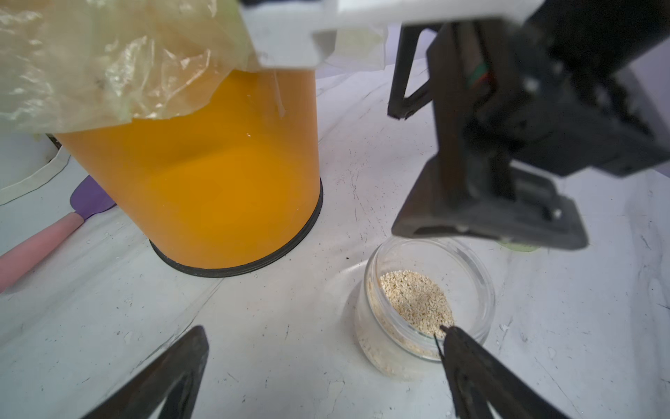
Were the photo reflected across its vertical midline, where would the purple trowel seen at [91, 201] end up, right or left?
Answer: right
With pixel columns counted from the left edge, is the orange bin seen at [210, 176]'s column minus the centre column negative or positive?
Answer: negative
